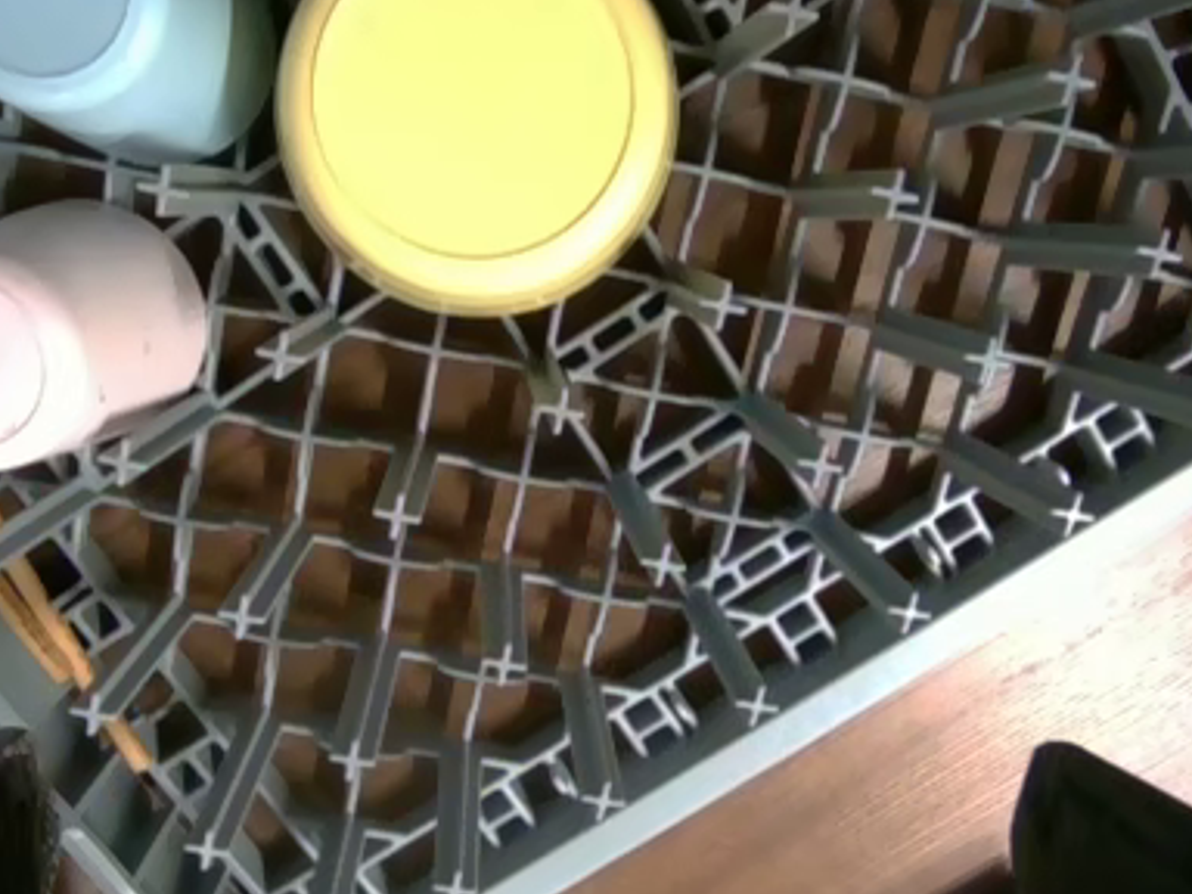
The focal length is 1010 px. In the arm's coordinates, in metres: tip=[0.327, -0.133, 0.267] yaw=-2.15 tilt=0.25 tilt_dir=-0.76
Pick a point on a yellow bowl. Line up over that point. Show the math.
Yellow bowl: at (479, 69)
Where the gripper would land: (497, 379)
Gap right in the image: about -0.005 m
Gap up in the image: about 0.092 m
Image right, in the arm's axes = (cos(yaw), sin(yaw)) = (cos(-2.15), sin(-2.15)) = (-0.547, -0.837)
Image up, in the arm's axes = (-sin(yaw), cos(yaw)) = (0.837, -0.547)
Move = gap right * image right + gap up * image up = -0.005 * (-0.547, -0.837) + 0.092 * (0.837, -0.547) = (0.080, -0.046) m
Target = tip + move = (0.327, -0.133) + (0.080, -0.046) = (0.407, -0.179) m
Length of the move = sqrt(0.080^2 + (-0.046)^2) = 0.092 m
Lined up already (within 0.02 m)? 0.092 >= 0.02, so no
